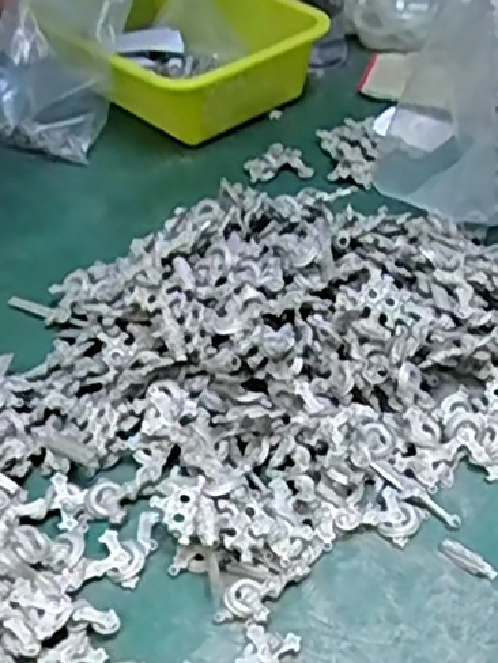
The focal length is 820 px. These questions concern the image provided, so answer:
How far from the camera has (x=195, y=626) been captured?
0.401 metres

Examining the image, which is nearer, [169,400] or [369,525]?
[369,525]

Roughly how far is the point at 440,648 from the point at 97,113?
0.594m

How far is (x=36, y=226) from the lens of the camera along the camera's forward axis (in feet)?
2.332

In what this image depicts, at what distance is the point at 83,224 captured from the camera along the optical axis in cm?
69.7

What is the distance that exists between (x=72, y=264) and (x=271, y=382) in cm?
21.8

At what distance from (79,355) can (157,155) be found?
0.296 meters

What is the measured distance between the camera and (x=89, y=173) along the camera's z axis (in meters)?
0.765

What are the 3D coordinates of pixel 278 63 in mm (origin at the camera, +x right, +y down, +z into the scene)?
(29, -245, 796)

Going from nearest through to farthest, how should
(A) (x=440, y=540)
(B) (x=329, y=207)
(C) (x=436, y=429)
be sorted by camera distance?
(A) (x=440, y=540), (C) (x=436, y=429), (B) (x=329, y=207)

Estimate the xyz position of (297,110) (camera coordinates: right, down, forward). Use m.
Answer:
(0.048, -0.208, 0.816)

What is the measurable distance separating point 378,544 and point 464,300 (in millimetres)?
176

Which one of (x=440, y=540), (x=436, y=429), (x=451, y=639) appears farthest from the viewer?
(x=436, y=429)

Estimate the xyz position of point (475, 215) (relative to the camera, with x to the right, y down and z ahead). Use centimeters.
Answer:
(17.0, -8.6, 61.9)

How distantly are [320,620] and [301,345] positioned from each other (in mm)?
171

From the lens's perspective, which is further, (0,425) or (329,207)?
(329,207)

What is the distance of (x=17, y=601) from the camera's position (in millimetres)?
396

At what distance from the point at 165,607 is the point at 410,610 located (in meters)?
0.125

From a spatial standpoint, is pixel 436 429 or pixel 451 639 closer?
pixel 451 639

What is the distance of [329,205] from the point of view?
62.4cm

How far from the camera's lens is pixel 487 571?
1.323 feet

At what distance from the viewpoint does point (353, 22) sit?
0.927 m

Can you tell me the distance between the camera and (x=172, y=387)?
498 millimetres
